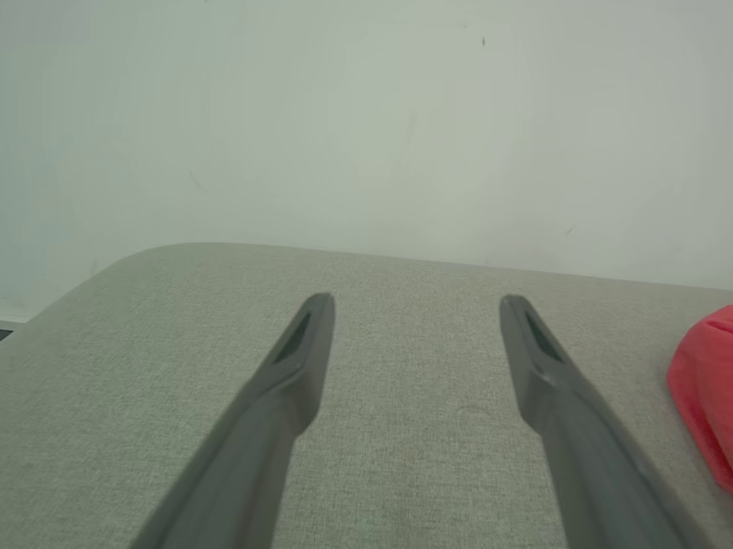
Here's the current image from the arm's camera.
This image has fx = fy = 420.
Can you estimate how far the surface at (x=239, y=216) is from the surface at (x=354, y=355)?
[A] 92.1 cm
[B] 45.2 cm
B
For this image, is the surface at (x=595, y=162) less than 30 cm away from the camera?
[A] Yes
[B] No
B
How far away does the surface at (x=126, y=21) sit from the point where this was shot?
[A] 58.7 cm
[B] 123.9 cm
A
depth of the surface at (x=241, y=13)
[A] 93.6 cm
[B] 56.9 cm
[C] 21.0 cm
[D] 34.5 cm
B
